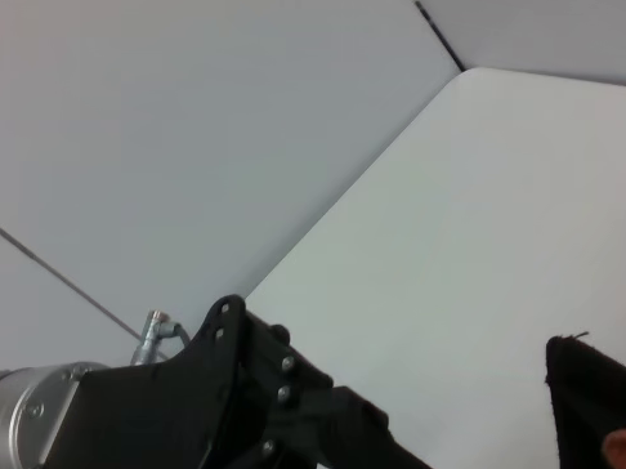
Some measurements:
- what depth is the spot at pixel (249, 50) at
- 69.6 cm
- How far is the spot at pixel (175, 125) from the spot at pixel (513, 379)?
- 37.2 cm
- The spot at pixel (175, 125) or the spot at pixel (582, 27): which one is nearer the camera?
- the spot at pixel (582, 27)
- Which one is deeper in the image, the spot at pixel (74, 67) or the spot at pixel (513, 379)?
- the spot at pixel (74, 67)
